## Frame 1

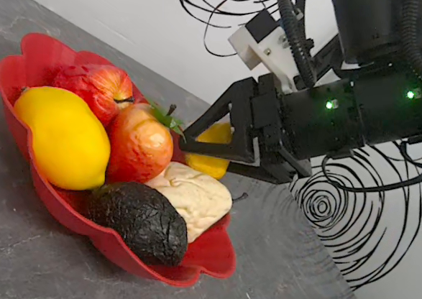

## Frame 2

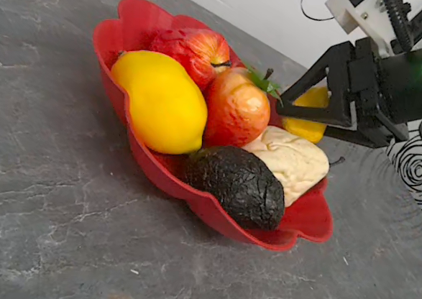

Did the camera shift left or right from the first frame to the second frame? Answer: Left
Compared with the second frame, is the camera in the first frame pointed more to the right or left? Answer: Right
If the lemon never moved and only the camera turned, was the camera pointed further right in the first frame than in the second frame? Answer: Yes
